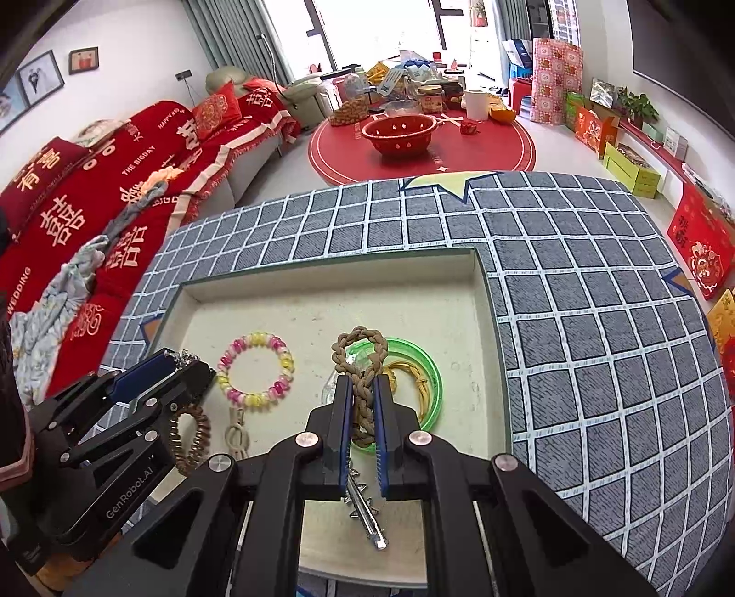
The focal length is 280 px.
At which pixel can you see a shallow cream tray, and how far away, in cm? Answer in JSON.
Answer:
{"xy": [483, 294], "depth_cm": 17.9}

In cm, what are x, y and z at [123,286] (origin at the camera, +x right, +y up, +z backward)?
(-78.3, 9.1, -69.0)

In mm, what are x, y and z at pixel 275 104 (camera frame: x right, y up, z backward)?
(-605, 1507, -1564)

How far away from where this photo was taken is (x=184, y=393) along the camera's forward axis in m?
0.132

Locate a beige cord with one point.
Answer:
(237, 434)

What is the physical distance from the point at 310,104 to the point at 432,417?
2.431 m

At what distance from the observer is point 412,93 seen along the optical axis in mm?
804

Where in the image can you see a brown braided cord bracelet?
[361, 363]

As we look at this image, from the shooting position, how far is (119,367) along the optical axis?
0.888 ft

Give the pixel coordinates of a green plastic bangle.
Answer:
(434, 381)

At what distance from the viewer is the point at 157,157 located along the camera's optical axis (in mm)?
1227

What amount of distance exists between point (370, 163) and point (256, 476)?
683 millimetres

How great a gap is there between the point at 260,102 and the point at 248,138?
48.1cm

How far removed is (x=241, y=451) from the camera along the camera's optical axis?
0.566 feet

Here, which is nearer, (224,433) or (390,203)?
(224,433)

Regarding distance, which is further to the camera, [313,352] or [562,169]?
[562,169]

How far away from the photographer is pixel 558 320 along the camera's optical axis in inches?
6.89

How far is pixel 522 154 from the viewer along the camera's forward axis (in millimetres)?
514

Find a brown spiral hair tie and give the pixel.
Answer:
[190, 436]

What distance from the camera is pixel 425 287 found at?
0.216m

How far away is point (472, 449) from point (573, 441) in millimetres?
70

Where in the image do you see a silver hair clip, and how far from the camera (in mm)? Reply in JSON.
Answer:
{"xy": [365, 519], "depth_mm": 128}

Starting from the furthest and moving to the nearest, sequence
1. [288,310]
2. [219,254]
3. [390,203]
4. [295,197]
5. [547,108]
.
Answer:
[547,108] → [295,197] → [219,254] → [390,203] → [288,310]
